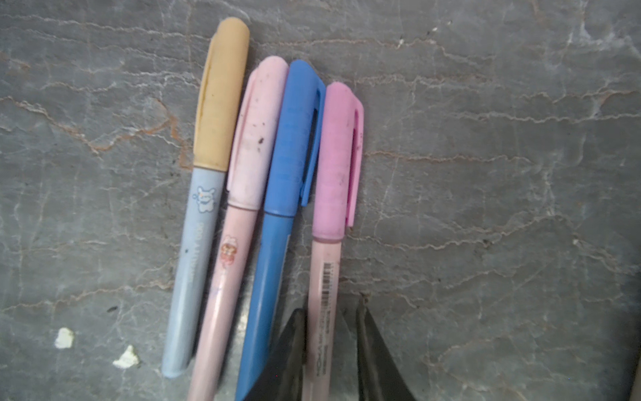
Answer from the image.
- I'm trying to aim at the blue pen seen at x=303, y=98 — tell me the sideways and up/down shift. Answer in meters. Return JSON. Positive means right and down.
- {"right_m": -0.008, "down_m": -0.078}
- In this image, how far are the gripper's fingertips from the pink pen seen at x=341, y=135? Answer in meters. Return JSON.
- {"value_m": 0.072}
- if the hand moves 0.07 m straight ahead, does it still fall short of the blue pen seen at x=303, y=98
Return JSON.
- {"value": false}
